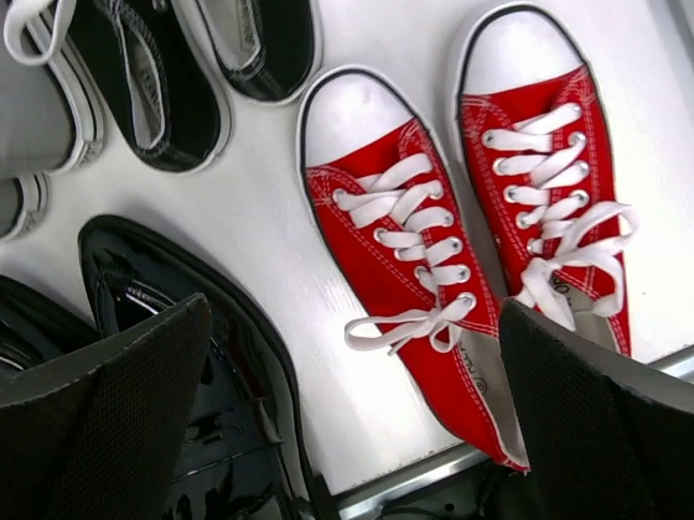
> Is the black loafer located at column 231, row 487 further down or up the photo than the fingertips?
down
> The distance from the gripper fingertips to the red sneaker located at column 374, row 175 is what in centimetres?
13.9cm
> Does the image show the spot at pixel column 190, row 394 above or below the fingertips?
below
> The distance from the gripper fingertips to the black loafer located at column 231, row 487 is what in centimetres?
16.8cm
